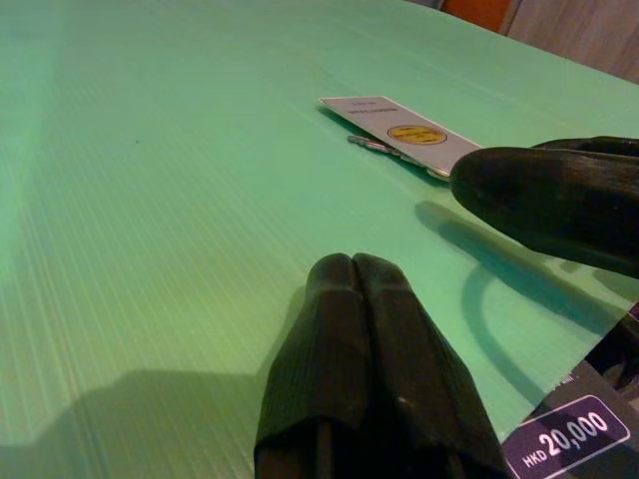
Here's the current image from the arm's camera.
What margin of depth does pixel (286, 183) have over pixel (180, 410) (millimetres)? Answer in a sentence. The offset in depth of pixel (286, 183) relative to pixel (180, 410) is 73 millimeters.
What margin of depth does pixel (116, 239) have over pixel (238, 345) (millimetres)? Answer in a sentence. The offset in depth of pixel (116, 239) relative to pixel (238, 345) is 24 millimeters.
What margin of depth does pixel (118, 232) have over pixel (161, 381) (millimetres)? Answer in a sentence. The offset in depth of pixel (118, 232) relative to pixel (161, 381) is 36 millimeters.
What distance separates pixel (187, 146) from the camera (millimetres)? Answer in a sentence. Pixel (187, 146) appears at a camera distance of 171 millimeters.
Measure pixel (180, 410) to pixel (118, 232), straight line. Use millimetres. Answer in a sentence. Taking depth into account, pixel (180, 410) and pixel (118, 232) are 66 millimeters apart.
